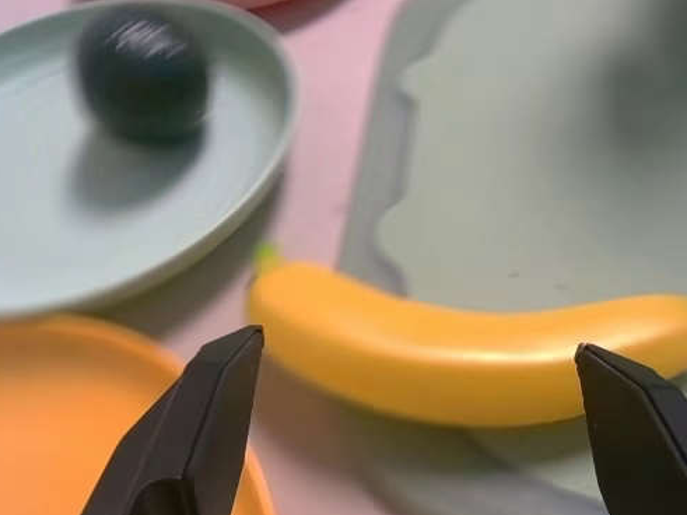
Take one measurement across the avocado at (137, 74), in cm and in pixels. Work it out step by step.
Actual size ≈ 5.3 cm
Opposite edges: (79, 74), (207, 74)
Size in pixels = 207 − 79 = 128 px
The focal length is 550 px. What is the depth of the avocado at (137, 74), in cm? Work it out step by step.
Depth = focal length × actual size ÷ size in pixels = 550 × 5.3 ÷ 128 = 22.8 cm
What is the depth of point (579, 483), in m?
0.163
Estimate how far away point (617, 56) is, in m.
0.272
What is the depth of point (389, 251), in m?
0.217
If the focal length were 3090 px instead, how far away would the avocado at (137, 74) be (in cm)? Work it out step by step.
Depth = focal length × actual size ÷ size in pixels = 3090 × 5.3 ÷ 128 = 127.9 cm
